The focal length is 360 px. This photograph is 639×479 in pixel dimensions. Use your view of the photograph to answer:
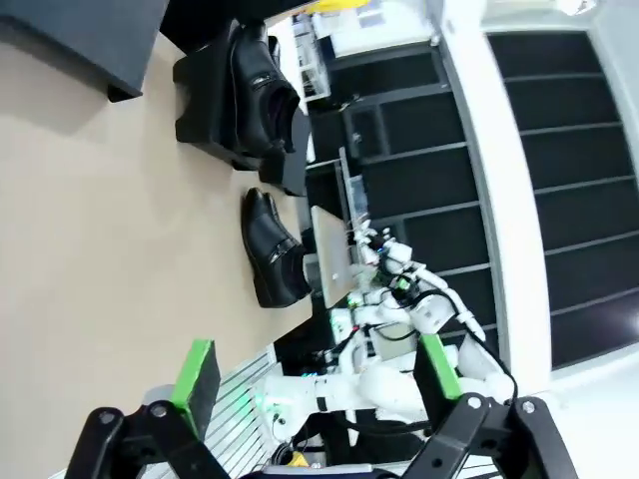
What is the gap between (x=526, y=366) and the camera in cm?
427.3

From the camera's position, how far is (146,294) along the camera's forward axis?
42.3 centimetres

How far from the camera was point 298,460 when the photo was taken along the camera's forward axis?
3.177 ft

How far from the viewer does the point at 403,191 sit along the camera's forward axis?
5.11 metres

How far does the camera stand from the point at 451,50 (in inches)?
177.93

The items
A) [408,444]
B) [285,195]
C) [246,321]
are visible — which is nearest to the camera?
[246,321]

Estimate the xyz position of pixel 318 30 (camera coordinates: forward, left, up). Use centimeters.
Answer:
(456.8, 0.4, 309.2)

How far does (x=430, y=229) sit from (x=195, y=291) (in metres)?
4.83

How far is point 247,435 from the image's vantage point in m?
0.85

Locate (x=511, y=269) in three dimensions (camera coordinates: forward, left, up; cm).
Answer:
(434.6, -258.2, -32.9)

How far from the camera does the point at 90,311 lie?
1.055 feet

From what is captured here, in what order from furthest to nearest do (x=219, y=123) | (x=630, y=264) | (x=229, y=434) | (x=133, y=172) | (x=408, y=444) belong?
(x=630, y=264) > (x=408, y=444) > (x=229, y=434) > (x=219, y=123) > (x=133, y=172)

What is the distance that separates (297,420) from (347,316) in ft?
4.26

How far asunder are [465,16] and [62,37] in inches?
230.48

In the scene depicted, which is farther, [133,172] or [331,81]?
[331,81]

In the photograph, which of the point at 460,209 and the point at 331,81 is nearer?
the point at 460,209

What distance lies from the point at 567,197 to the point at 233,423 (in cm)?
536.3

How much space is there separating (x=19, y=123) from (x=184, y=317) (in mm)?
348

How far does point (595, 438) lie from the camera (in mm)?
2629

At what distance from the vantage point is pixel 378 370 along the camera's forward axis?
935 millimetres

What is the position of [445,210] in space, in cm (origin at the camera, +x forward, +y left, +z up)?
(495.1, -182.9, 50.6)

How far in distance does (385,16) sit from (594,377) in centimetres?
643.8

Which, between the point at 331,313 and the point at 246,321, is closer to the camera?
the point at 246,321
